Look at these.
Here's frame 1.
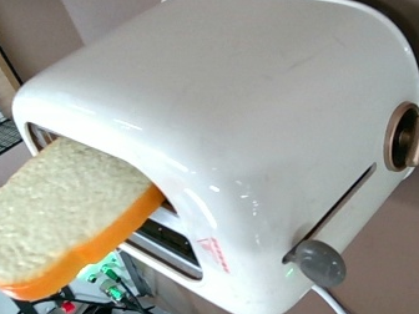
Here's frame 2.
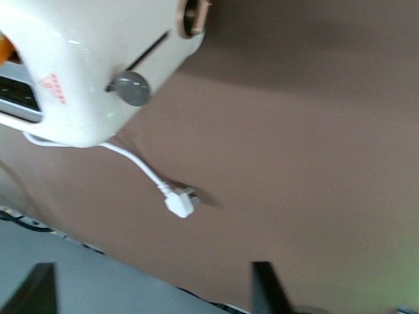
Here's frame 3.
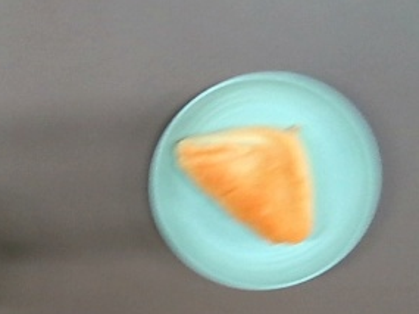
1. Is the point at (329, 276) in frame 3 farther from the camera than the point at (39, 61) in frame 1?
no
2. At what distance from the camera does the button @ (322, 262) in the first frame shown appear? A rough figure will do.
198 mm
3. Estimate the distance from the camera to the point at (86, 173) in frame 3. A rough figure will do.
546 mm
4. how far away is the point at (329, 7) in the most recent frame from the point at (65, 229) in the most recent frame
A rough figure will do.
318 mm
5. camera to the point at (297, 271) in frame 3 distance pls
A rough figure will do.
543 mm
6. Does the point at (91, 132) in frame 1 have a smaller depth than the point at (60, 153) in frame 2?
yes
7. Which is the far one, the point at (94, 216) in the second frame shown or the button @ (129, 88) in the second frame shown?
the point at (94, 216) in the second frame shown
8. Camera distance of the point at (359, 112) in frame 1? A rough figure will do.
234 mm
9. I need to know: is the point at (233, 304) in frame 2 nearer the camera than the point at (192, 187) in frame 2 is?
no
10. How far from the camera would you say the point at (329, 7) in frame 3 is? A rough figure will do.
506 mm
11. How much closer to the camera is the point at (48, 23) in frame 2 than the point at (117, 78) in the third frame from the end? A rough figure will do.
43 mm
